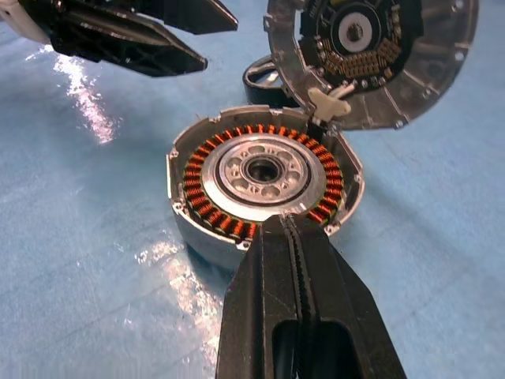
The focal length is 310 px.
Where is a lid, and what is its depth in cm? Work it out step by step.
Position in the image: (393, 53)
Endpoints: (275, 64), (461, 64)
Apparent size = 461 − 275 = 186 px
Physical size ≈ 8.8 cm
Depth = focal length × physical size / apparent size = 310 × 8.8 / 186 = 14.7 cm
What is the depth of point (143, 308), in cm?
14.3
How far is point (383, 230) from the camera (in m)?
0.17
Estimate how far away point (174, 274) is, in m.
0.15
